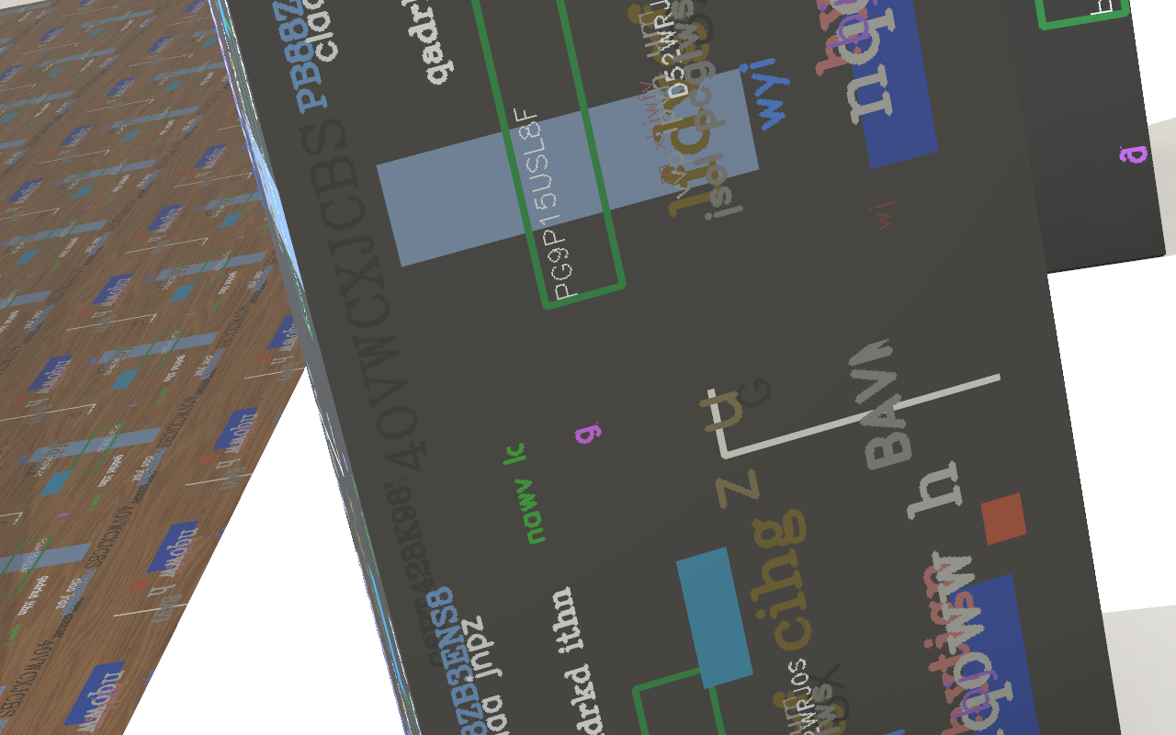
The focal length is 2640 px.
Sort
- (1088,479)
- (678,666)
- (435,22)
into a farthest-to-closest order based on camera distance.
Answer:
(1088,479) → (678,666) → (435,22)

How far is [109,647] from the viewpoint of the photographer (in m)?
2.27

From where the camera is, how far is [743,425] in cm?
35.3

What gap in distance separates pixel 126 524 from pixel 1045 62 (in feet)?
6.69

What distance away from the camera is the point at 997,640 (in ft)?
1.22

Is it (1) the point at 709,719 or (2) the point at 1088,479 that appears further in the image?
(2) the point at 1088,479

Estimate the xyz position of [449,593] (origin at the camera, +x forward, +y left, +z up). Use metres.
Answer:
(0.351, 0.018, -0.030)

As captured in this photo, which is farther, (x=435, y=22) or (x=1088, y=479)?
(x=1088, y=479)

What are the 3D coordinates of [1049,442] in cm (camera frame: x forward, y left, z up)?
(36.3, -6.4, -1.0)

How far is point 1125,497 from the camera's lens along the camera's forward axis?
0.48m

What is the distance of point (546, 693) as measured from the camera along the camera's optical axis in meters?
0.36

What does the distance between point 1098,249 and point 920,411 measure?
242mm

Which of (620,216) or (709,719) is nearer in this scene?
(620,216)

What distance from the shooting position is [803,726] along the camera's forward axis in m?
0.37

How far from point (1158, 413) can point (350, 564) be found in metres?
0.16

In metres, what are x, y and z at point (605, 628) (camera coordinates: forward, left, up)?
(0.357, -0.002, -0.035)

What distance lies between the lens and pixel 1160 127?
2.212ft

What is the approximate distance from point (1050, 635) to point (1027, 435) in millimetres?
31

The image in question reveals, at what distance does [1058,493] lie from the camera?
366 mm

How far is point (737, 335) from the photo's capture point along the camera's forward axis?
34.9 centimetres

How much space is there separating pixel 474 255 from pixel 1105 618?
0.15 metres

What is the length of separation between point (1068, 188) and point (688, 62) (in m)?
0.27

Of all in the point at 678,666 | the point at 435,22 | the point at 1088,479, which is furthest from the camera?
the point at 1088,479
